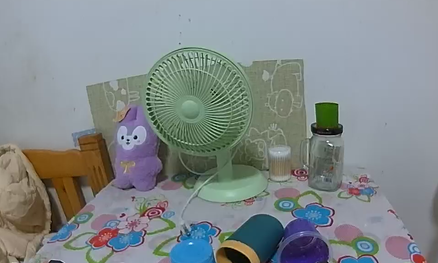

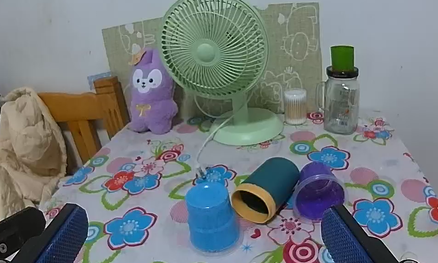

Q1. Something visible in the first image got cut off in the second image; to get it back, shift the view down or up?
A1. up

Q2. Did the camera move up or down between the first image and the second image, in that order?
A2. down

